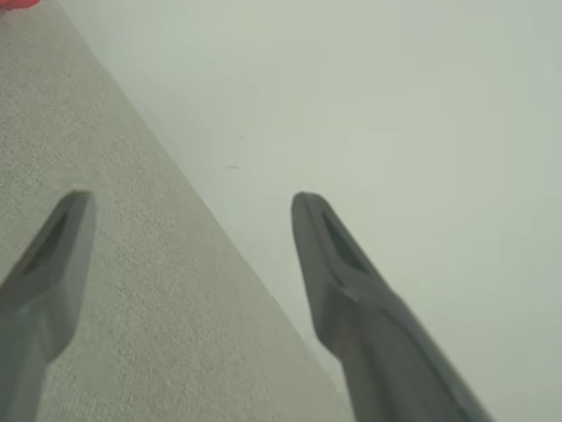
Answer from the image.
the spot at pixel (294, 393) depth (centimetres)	49.7
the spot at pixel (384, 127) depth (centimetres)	69.0
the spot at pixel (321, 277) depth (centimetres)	9.5
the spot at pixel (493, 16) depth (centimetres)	63.0
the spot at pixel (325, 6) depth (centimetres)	59.1
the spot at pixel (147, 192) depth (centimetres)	37.5
